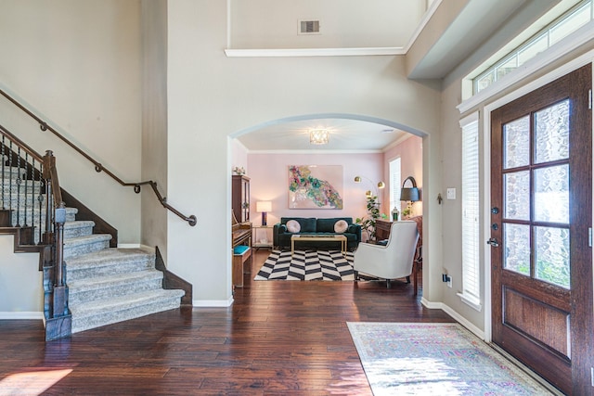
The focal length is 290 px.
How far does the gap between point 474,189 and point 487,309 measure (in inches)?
42.5

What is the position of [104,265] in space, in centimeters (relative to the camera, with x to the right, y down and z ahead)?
(-217, 76, 328)

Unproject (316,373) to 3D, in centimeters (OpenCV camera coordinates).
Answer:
(14, 128, 212)

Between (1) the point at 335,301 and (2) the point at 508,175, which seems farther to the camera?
(1) the point at 335,301

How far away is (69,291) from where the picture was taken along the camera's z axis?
112 inches

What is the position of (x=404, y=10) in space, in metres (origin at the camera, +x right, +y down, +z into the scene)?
(1.38, -2.42, 3.76)

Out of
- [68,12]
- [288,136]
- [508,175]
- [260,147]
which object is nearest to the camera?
[508,175]

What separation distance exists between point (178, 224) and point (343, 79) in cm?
261

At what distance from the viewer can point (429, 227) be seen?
344cm

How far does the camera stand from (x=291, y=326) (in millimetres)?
2889

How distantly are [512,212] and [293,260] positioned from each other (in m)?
4.45

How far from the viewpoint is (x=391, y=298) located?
3740 mm

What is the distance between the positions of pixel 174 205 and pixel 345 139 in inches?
182

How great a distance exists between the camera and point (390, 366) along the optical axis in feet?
7.24

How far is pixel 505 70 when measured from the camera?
247 cm

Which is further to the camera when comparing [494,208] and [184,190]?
[184,190]

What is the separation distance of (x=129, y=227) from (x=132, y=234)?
0.10 metres

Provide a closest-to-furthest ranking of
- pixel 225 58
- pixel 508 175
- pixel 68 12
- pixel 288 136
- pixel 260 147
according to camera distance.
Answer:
pixel 508 175
pixel 225 58
pixel 68 12
pixel 288 136
pixel 260 147

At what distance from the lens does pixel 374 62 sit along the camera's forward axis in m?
3.43

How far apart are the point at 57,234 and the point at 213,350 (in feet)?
5.98

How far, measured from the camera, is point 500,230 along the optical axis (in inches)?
94.2

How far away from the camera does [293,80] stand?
3471mm

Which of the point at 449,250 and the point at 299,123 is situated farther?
the point at 299,123
